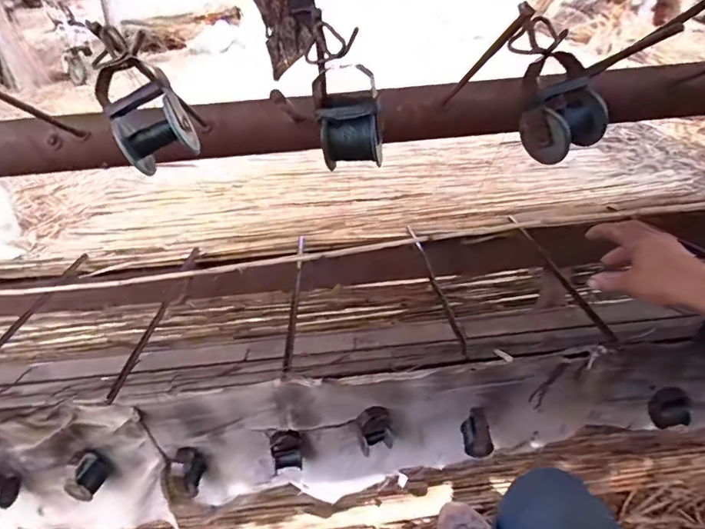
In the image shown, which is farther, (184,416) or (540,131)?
(184,416)

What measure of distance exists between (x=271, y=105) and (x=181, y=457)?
0.567 m

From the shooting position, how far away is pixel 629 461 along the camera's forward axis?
125.0 centimetres

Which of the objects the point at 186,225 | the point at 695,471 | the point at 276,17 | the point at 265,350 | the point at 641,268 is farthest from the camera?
the point at 186,225

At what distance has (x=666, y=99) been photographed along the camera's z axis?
0.684 m

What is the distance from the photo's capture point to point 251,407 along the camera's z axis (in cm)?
70.9

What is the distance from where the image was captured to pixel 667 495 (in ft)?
3.890

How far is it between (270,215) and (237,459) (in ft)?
7.239

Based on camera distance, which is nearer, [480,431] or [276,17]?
[480,431]

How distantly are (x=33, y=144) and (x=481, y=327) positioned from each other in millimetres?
646

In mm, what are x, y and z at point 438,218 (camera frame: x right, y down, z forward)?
(499, -265, 2741)

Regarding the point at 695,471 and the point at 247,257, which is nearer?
the point at 247,257

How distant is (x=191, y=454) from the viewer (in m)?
0.774

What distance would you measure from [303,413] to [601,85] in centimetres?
64.1

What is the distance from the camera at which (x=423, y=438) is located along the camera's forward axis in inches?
32.87

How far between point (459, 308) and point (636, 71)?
0.502 meters

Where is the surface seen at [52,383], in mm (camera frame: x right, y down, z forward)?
(-424, 168, 669)

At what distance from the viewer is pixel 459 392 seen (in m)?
0.775

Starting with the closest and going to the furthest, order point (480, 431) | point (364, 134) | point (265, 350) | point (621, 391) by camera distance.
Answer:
point (364, 134), point (265, 350), point (480, 431), point (621, 391)

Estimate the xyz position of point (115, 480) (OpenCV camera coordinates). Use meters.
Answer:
(-0.402, 0.366, 0.803)

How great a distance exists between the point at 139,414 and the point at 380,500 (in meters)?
0.722

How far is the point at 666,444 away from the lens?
4.092ft

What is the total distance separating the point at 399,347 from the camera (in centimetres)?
68.9
